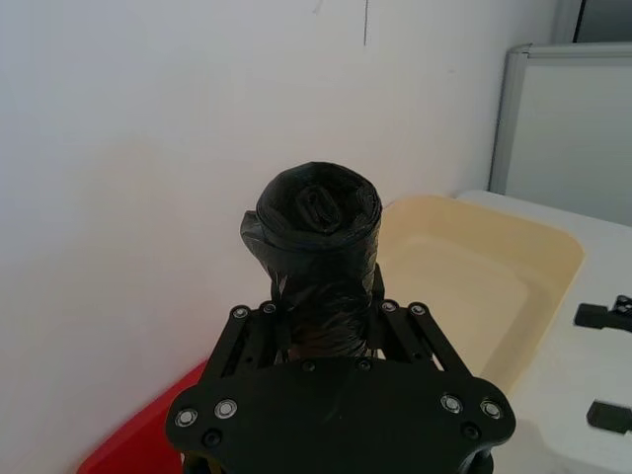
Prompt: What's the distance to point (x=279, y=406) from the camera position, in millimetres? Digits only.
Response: 101

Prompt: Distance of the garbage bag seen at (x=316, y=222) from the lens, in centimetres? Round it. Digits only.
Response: 13

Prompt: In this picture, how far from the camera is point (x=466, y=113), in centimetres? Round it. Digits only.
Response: 67

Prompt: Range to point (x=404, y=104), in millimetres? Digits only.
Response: 523

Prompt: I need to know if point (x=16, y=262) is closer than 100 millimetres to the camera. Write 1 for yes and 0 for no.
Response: 0

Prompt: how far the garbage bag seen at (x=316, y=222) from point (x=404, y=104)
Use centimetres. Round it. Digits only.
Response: 45

